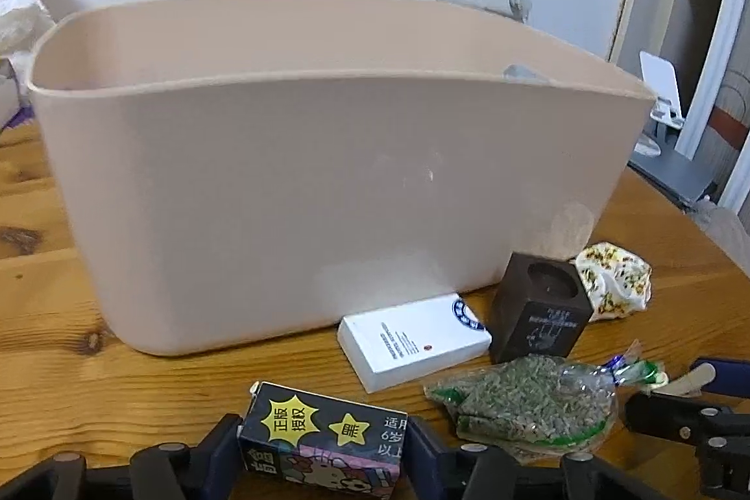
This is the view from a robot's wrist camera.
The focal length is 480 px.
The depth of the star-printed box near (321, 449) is 13 cm.
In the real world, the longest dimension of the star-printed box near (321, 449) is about 5 cm.
